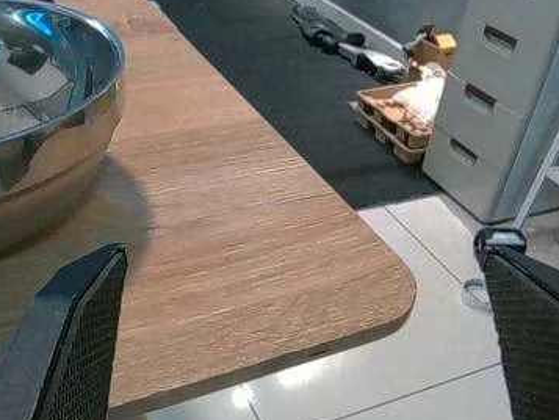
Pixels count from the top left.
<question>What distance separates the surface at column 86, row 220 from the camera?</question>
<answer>About 0.27 meters.</answer>
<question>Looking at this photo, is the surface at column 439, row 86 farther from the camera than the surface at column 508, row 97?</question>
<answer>Yes.</answer>
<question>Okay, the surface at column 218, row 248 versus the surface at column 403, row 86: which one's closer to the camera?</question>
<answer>The surface at column 218, row 248.</answer>
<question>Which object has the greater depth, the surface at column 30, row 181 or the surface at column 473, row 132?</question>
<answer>The surface at column 473, row 132.</answer>
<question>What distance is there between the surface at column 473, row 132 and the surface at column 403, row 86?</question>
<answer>About 0.38 meters.</answer>
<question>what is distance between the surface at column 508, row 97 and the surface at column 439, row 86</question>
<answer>About 0.44 meters.</answer>
